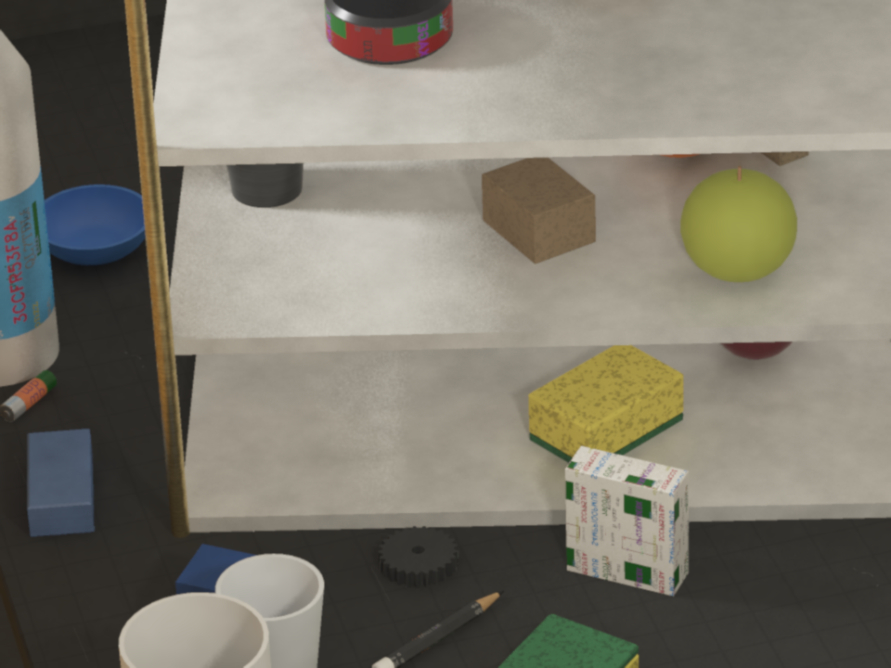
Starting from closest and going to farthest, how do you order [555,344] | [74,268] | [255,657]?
[255,657]
[555,344]
[74,268]

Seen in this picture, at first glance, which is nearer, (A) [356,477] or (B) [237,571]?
(B) [237,571]

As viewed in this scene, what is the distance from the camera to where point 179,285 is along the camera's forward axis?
105.23 inches

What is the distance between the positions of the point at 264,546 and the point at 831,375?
0.431m

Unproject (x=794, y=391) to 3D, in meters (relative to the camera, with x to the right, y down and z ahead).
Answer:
(0.247, 0.040, 2.803)

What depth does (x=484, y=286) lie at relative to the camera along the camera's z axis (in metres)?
2.660

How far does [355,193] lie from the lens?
2.762 metres

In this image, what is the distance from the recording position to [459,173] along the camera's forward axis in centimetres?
278.0

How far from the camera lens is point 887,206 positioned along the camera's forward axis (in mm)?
2726

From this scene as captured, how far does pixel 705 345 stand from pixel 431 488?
0.257 m

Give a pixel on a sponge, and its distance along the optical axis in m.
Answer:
(606,404), 2.728 m

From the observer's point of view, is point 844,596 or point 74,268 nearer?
point 844,596

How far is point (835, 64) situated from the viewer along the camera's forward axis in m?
2.598

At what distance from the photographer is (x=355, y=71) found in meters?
2.610

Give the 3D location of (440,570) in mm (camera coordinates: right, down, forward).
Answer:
(-3, 158, 2650)

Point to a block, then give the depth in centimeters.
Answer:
(60,482), 271.7 centimeters

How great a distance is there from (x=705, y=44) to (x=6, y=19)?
0.834 m

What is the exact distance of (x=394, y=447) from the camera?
276.2 cm

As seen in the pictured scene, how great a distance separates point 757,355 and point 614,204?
16.5cm
